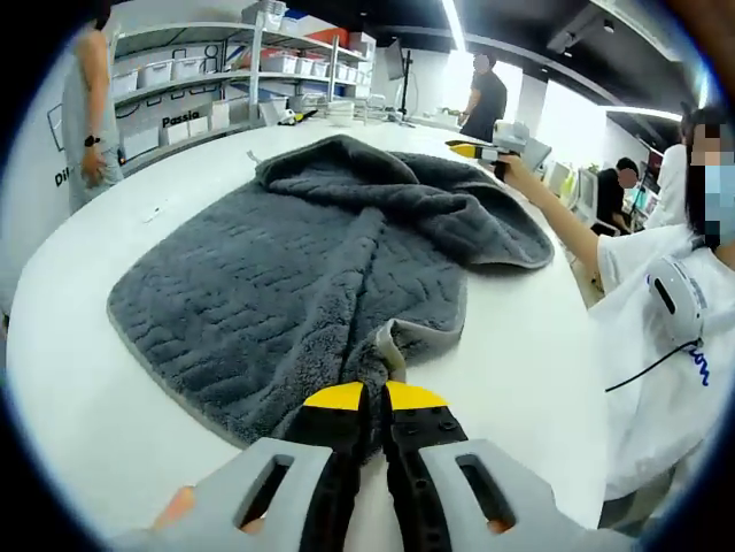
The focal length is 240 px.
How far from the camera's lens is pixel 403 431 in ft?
0.231

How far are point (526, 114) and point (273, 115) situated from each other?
566.4 cm

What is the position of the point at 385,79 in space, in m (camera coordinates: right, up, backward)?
(0.320, 4.546, -4.332)

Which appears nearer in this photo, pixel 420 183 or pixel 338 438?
pixel 338 438

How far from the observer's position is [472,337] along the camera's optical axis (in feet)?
0.535

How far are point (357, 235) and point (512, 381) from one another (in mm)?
176

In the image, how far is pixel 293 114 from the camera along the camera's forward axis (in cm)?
99.8

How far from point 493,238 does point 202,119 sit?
104.56 inches

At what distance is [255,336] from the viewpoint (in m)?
0.136

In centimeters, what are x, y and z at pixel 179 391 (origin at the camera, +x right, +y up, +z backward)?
(-11.4, -6.9, -9.7)

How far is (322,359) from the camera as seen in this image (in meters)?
0.120

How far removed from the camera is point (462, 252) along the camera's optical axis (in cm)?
21.8

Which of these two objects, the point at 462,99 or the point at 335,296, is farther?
the point at 462,99

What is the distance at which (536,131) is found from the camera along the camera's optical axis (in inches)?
162.75

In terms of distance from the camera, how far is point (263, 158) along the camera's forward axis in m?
0.468

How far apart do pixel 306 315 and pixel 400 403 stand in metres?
0.090

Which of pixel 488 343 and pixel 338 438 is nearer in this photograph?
pixel 338 438

